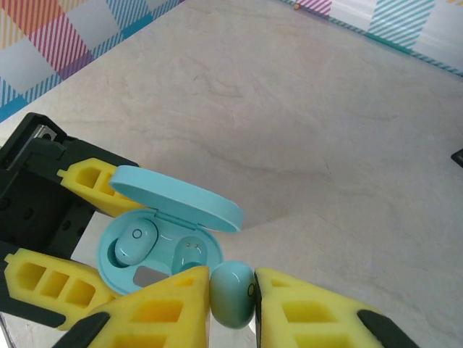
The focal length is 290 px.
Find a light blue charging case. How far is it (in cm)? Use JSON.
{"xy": [184, 209], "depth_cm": 11.3}
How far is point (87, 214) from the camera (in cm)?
19.1
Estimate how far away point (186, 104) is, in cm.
49.9
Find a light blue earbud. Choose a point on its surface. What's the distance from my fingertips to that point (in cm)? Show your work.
Where the fingertips would meet: pixel (232, 282), depth ≈ 9.3 cm
Light blue earbud: pixel (232, 286), depth ≈ 8.4 cm
Ahead = object depth - fingertip depth = 8.4 - 9.3 = -0.9 cm
Right of the fingertips ≈ 0.0 cm
Down from the fingertips ≈ -0.2 cm
Straight-line distance = √(ahead² + right² + down²) = √((-0.9)² + 0.0² + (-0.2)²) = 0.9 cm
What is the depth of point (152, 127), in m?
0.484
